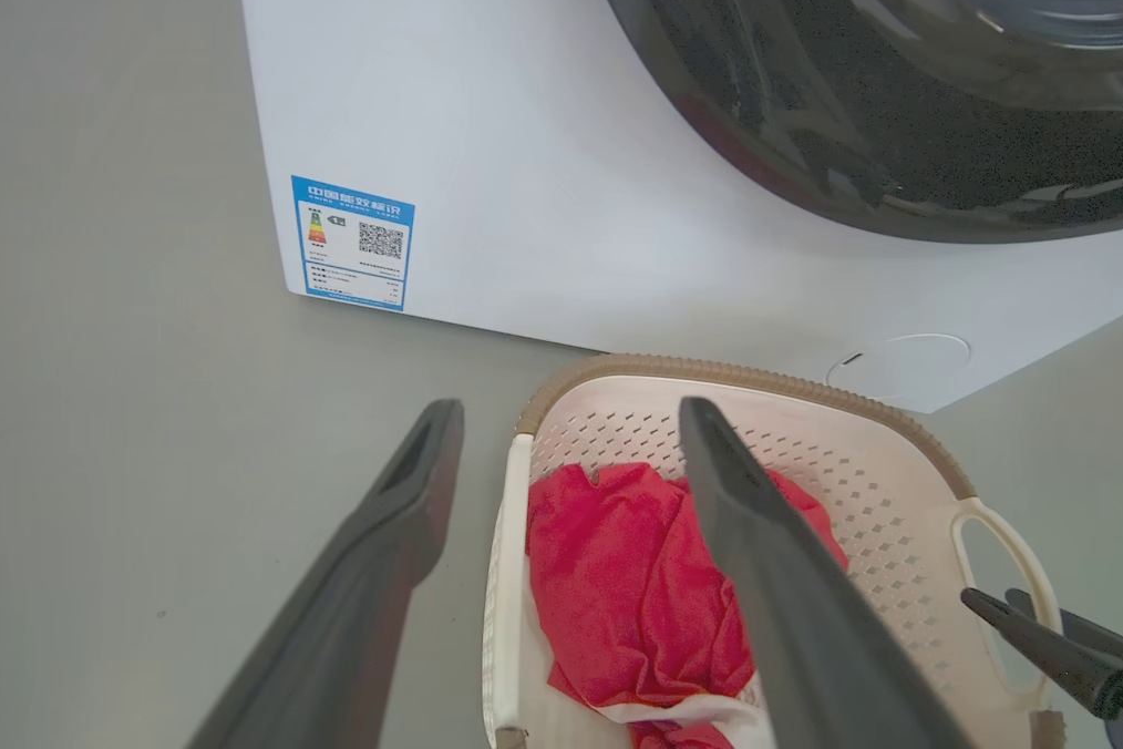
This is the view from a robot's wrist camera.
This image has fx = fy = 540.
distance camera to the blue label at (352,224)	359 millimetres
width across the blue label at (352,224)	74 millimetres
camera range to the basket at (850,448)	383 millimetres
